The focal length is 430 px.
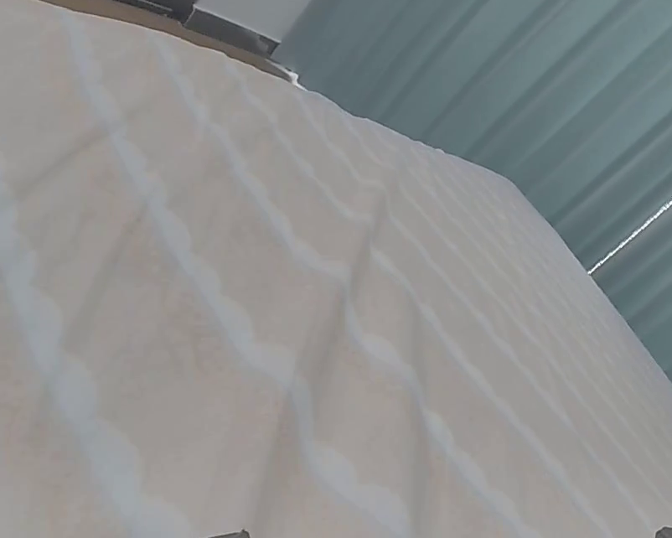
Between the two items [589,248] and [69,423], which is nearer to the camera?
[69,423]

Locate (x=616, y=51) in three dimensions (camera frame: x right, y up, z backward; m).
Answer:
(0.824, 0.720, -1.110)

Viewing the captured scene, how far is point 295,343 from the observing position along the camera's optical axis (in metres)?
0.21

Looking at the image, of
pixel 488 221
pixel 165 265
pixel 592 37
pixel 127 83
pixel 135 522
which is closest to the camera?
pixel 135 522

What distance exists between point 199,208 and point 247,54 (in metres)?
1.96

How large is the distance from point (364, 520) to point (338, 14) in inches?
78.47

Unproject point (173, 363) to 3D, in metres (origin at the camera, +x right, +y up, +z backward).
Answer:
(-0.064, -0.035, -0.166)

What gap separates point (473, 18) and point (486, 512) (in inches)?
64.33

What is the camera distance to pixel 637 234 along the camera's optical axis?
3.583 feet

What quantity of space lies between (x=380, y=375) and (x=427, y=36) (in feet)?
5.30

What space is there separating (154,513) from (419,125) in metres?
1.59

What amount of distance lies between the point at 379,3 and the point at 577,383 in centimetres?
172.5

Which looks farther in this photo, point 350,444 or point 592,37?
point 592,37

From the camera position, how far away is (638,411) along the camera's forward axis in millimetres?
483

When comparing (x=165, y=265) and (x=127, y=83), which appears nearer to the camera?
(x=165, y=265)

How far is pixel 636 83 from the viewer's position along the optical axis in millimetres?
1078

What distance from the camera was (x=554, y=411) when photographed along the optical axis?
1.049ft

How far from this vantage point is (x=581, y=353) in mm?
484

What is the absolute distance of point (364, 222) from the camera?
350mm

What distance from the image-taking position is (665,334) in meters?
1.03

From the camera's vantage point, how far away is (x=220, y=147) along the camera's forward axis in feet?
0.98

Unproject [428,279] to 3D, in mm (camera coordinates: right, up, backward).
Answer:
(74, -8, -349)

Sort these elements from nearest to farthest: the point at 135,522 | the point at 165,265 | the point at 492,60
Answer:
the point at 135,522
the point at 165,265
the point at 492,60
